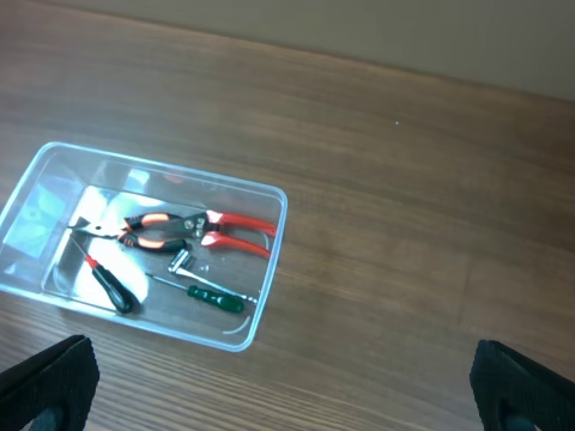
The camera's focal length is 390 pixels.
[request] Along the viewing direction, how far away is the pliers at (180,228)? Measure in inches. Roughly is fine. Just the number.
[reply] 20
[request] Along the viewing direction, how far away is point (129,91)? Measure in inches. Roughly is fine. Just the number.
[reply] 25
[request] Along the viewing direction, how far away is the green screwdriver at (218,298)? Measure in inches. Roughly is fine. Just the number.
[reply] 19
